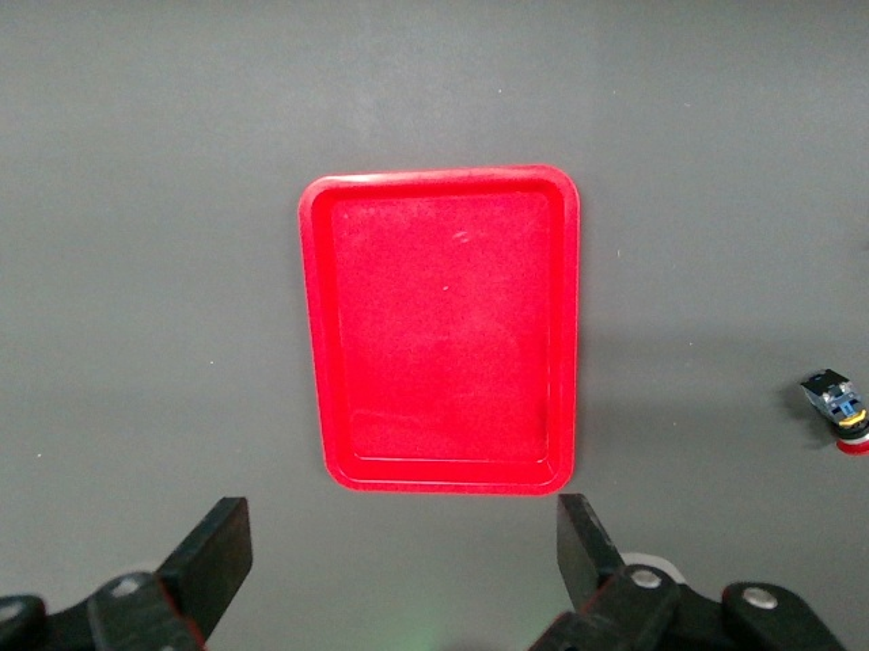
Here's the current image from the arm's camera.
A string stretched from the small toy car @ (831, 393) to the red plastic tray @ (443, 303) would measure 14.7 inches.
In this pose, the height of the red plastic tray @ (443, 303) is 0.9 inches.
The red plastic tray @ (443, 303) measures 10.5 inches across.
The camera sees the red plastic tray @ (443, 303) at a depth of 21.1 inches.
